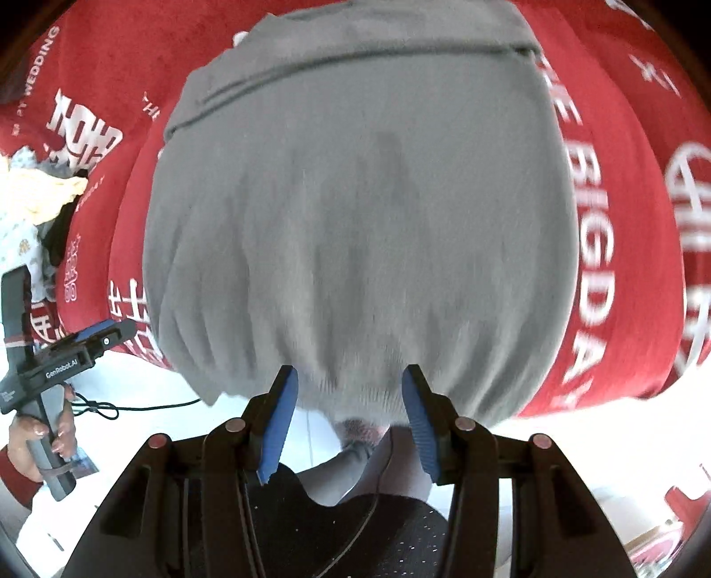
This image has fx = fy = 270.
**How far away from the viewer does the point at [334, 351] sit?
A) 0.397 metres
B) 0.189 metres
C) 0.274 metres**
B

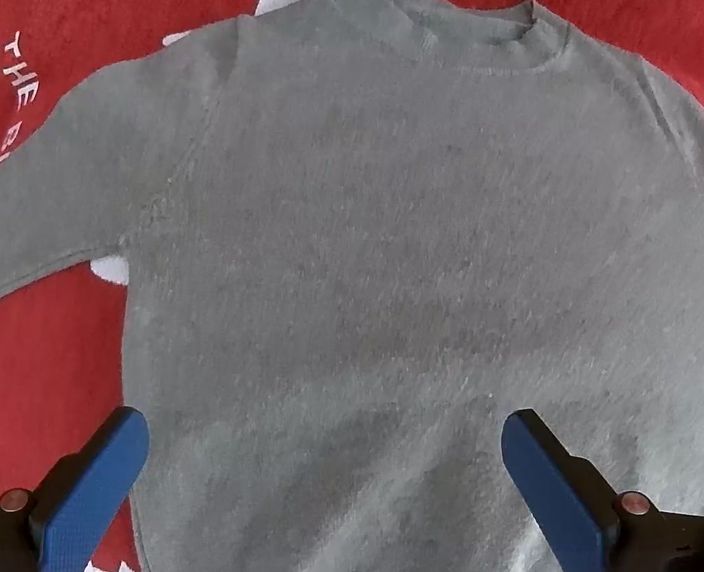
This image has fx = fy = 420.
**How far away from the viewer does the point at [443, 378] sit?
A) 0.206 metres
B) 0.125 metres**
A

